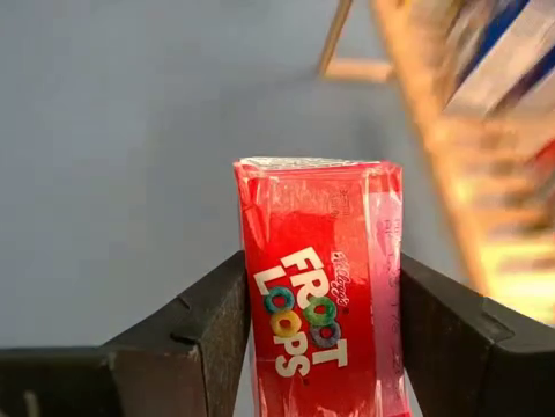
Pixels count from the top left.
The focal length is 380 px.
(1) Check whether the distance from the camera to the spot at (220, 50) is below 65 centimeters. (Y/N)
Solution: Y.
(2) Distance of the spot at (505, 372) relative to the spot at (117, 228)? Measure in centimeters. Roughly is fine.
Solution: 37 centimeters.
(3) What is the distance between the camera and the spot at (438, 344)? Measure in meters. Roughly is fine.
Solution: 0.07 meters.
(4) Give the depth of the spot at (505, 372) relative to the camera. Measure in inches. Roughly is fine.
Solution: 2 inches.
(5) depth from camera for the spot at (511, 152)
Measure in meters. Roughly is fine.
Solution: 0.29 meters.
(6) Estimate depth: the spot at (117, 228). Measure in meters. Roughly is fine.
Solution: 0.37 meters.
